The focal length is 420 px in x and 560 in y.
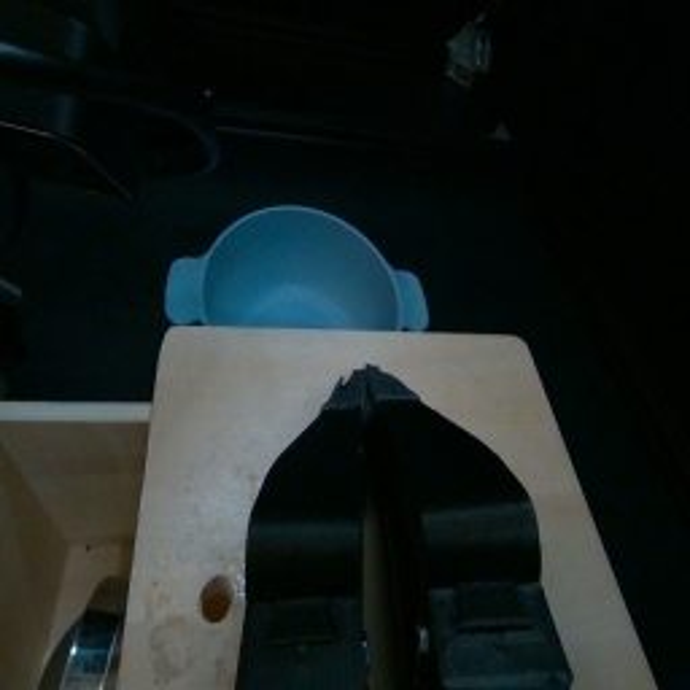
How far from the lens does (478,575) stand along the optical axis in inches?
2.82

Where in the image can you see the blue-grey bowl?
[297,273]

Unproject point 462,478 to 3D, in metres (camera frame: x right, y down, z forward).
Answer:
(0.023, 0.019, 0.082)

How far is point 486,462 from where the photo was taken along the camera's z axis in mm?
86

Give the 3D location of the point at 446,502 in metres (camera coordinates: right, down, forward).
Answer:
(0.018, 0.021, 0.076)

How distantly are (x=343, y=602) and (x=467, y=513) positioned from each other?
0.02m

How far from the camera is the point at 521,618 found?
0.226ft

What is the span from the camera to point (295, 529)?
2.86 inches

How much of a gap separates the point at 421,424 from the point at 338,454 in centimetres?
2.3

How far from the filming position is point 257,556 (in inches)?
2.82

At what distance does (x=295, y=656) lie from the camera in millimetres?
67

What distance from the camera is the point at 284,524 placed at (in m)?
0.07

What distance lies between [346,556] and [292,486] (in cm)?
1.6

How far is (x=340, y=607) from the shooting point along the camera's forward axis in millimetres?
71
